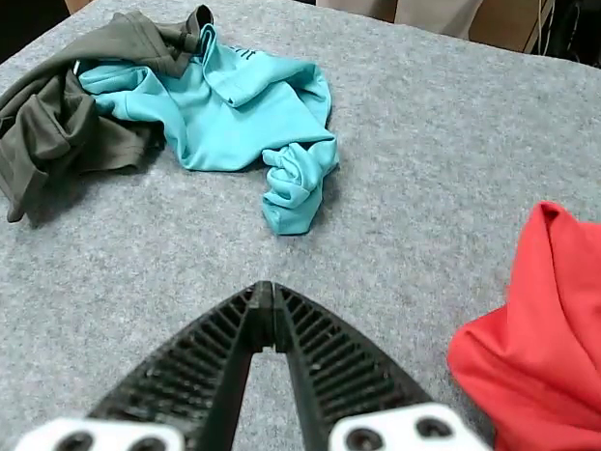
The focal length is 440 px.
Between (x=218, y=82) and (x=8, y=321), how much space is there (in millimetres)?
262

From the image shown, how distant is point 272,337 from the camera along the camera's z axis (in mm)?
127

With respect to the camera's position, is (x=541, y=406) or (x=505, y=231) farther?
(x=505, y=231)

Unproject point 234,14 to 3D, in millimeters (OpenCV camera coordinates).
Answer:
(-81, -257, 533)

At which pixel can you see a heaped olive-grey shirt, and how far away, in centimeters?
(61, 126), 35.0 centimeters

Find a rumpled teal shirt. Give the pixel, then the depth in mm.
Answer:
[234,107], 398 mm

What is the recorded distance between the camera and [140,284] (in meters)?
0.32

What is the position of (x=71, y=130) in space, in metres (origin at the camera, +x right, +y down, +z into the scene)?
(-0.184, -0.076, 0.348)

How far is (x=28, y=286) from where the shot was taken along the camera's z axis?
1.049 feet

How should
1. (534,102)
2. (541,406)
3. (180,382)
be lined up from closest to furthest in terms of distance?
(180,382) < (541,406) < (534,102)

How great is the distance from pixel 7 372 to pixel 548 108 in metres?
0.50

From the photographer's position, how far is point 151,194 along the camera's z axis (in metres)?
0.37

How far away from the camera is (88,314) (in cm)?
30.6

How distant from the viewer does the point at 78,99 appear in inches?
14.18

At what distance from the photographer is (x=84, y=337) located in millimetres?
296

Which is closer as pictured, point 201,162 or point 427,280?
point 427,280

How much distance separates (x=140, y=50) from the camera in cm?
38.7

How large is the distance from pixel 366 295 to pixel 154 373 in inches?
9.19

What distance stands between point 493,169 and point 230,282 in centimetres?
24.2
